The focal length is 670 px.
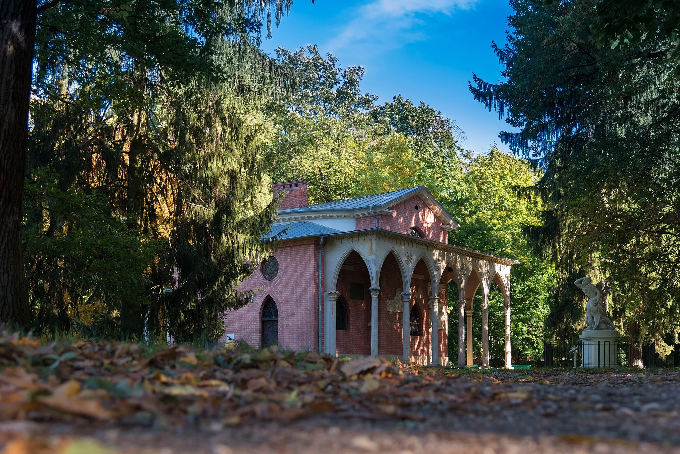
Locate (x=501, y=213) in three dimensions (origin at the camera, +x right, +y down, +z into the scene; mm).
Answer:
(10250, -864, 42500)

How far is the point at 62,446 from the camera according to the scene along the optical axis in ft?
7.55

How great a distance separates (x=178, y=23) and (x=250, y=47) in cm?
759

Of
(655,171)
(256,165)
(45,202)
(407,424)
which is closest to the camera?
(407,424)

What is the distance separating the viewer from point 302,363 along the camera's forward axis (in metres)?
6.14

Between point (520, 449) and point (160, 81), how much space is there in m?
17.8

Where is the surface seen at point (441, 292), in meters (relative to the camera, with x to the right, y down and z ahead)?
(5.06, 3.26, 33.53)

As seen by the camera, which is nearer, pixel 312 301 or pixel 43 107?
pixel 43 107

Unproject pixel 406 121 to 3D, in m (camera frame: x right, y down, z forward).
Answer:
(5.96, -9.42, 59.94)

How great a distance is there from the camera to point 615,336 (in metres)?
21.4

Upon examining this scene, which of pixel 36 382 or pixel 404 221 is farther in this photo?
pixel 404 221

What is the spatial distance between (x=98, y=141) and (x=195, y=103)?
9.49 ft

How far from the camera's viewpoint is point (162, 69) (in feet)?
52.1

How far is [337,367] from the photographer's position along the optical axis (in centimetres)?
596

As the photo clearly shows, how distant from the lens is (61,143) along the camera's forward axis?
1744 centimetres

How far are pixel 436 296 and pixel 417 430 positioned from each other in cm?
2517

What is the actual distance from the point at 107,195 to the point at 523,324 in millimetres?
29045

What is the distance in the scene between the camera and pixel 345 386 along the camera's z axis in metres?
4.79

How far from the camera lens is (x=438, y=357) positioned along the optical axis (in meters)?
30.5

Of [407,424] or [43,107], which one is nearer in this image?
[407,424]

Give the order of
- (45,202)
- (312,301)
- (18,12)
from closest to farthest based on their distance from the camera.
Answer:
(18,12), (45,202), (312,301)

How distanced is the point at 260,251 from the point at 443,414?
1734 cm

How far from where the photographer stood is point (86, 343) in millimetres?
6520
